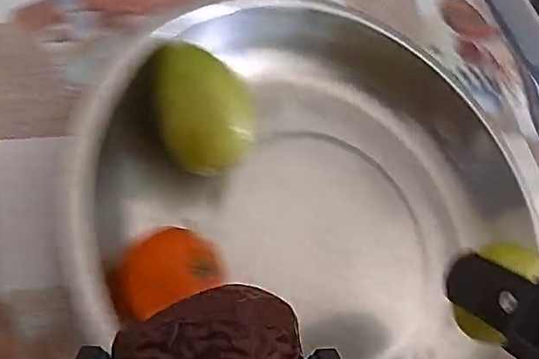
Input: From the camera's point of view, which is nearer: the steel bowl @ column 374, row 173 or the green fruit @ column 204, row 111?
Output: The green fruit is in front.
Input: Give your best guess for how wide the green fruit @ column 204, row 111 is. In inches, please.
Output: It measures about 1.5in.
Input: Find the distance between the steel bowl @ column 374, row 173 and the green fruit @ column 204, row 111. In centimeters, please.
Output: 10.4cm
